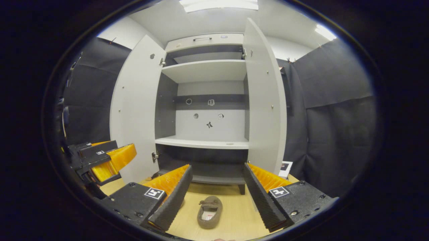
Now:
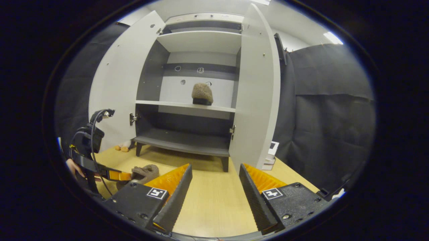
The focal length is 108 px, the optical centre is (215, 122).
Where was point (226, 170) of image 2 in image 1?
[243, 194]
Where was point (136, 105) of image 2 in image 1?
[156, 144]
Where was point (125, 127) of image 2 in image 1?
[149, 163]
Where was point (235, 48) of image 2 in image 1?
[241, 74]
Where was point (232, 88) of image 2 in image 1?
[243, 117]
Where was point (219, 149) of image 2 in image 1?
[236, 178]
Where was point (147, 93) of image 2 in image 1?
[163, 130]
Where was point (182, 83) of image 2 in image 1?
[195, 117]
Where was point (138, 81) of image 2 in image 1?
[153, 121]
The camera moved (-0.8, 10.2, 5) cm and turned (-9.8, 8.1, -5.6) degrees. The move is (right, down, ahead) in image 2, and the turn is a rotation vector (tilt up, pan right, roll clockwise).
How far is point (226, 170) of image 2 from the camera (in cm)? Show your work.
Same point in image 1: (243, 194)
Lens distortion: too large to triangulate
Depth by eye ≈ 42.8 cm
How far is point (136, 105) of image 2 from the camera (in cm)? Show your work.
Same point in image 1: (156, 144)
Lens distortion: too large to triangulate
Depth by eye ≈ 40.8 cm
